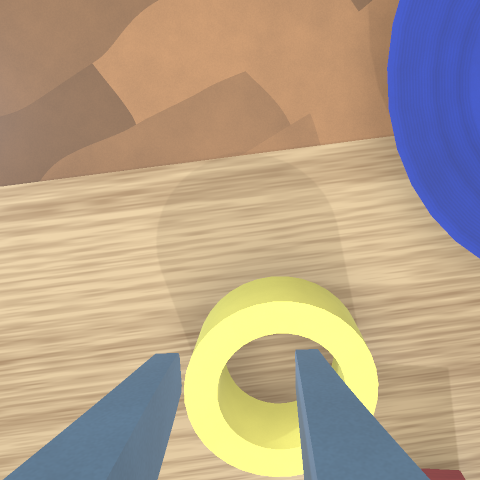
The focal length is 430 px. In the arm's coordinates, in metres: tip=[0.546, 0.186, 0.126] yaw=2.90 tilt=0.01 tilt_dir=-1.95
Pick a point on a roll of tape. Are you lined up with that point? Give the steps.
Roll of tape: pixel (249, 418)
Going straight down, the gripper lands at: (254, 245)
Error right in the image ≈ -0.005 m
Error up in the image ≈ -0.110 m
Image right, in the arm's axes = (cos(yaw), sin(yaw)) = (cos(2.90), sin(2.90)) = (-0.971, 0.239)
Image up, in the arm's axes = (-sin(yaw), cos(yaw)) = (-0.239, -0.971)
Move = error right * image right + error up * image up = -0.005 * (-0.971, 0.239) + (-0.110) * (-0.239, -0.971) = (0.031, 0.106) m
Goal = tip + move = (0.546, 0.186) + (0.031, 0.106) = (0.577, 0.292) m
Length of the move = sqrt(0.031^2 + 0.106^2) = 0.110 m
Lined up (within 0.02 m)? 0.110 >= 0.02, so no
